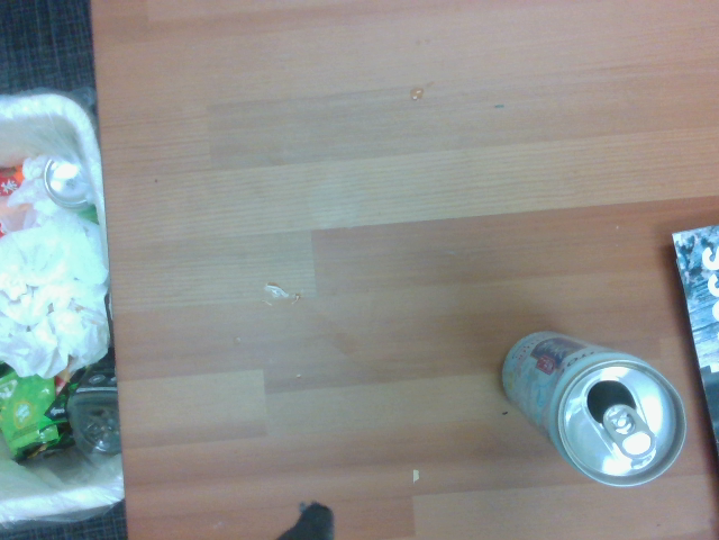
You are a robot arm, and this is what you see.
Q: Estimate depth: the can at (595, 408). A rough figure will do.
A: Looks like 29cm.
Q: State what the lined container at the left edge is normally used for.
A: Collecting rubbish
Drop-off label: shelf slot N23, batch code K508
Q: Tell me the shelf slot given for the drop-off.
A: Slot N23
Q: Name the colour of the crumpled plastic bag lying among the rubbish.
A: The crumpled plastic bag is white.
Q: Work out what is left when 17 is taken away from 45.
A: Taking 17 away from 45 leaves 28.
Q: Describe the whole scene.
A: An opened drink can stands on a wooden surface that has a few small bits of debris on it. To the left is a lined bin filled with bags, wrappers and other rubbish. Part of a dark printed item with white lettering shows at the right edge.
